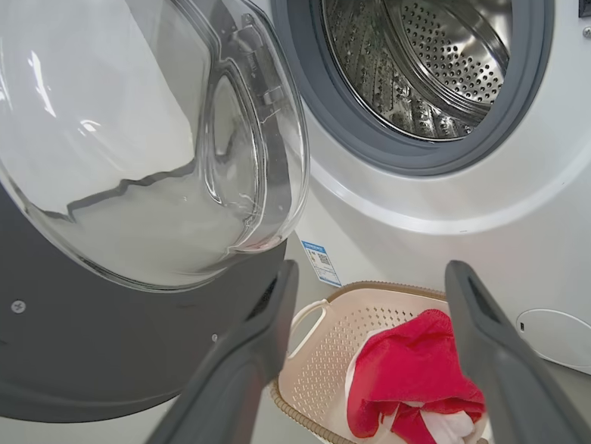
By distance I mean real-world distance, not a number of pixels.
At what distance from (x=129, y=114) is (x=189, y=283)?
14.3 cm

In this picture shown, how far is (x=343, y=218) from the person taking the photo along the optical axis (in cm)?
61.0

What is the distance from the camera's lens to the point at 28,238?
9.61 inches

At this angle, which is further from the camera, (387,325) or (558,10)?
(387,325)

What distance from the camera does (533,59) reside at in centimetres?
29.0

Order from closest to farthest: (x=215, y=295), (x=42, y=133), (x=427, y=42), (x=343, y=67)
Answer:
(x=42, y=133) → (x=215, y=295) → (x=343, y=67) → (x=427, y=42)

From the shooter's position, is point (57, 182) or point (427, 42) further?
point (427, 42)

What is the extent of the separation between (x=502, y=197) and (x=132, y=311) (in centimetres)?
37.5

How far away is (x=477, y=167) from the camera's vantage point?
39.6 cm

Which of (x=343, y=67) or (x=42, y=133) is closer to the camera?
(x=42, y=133)

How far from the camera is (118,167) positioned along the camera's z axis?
0.904 ft

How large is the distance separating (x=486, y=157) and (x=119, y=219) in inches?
13.91

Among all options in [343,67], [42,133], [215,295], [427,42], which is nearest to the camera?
[42,133]

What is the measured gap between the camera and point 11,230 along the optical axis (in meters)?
0.237

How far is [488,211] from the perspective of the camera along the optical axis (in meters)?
0.414

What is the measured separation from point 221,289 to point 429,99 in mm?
563

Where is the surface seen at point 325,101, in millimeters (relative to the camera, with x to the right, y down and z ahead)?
(42, -169, 520)

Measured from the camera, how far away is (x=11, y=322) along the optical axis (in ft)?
0.773

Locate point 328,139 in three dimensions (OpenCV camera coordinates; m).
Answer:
(0.049, -0.122, 0.546)

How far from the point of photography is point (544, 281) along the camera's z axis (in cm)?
39.6

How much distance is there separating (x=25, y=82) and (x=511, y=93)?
0.370 m

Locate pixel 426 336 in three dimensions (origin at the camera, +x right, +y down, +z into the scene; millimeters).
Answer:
(161, 142, 446)

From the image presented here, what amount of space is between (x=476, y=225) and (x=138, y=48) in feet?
1.261
